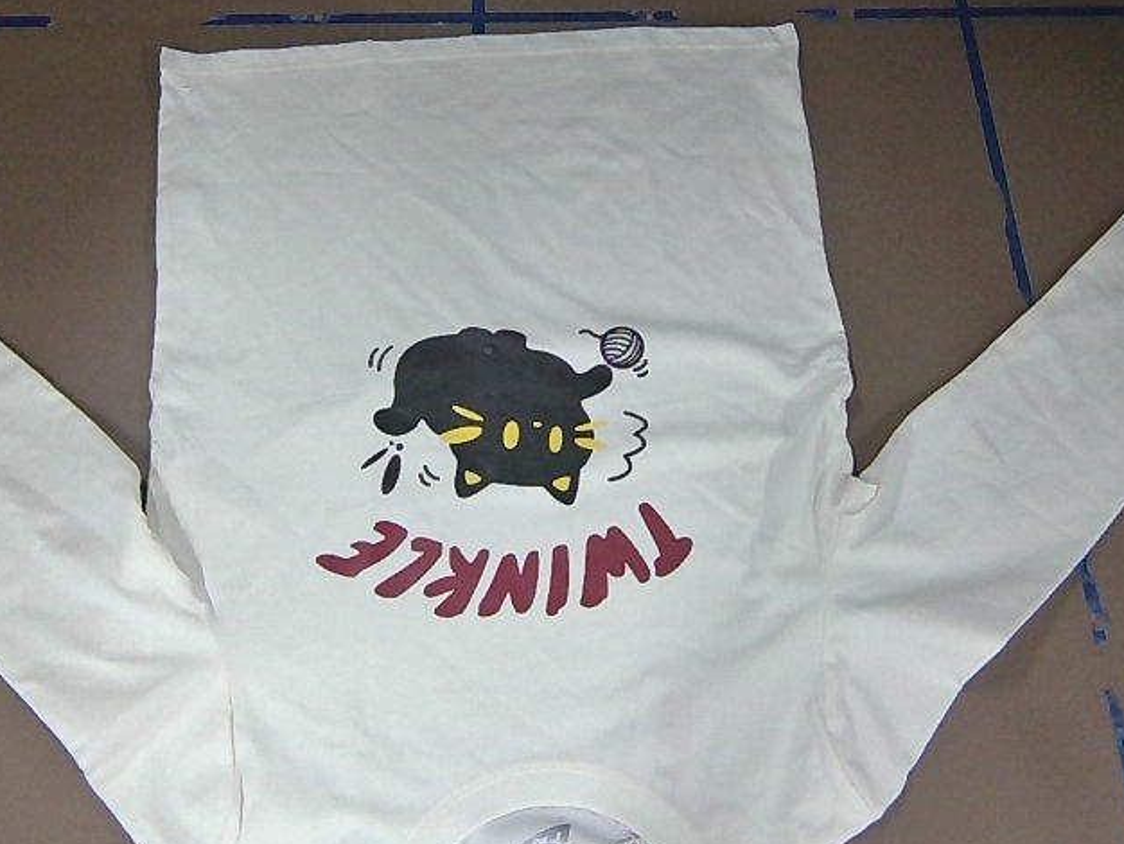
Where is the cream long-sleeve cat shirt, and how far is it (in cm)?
(516, 570), 81.1 cm
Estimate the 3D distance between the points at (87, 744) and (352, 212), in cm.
39.9
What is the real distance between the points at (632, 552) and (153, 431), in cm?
33.4
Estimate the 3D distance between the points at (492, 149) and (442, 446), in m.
0.240
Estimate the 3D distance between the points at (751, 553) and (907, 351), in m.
0.196
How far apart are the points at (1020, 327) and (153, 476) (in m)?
0.614
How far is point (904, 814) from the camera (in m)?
0.758
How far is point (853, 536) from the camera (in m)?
0.816
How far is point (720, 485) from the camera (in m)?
0.842
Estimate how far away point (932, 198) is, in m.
0.952
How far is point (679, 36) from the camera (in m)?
0.998
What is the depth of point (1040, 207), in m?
0.956
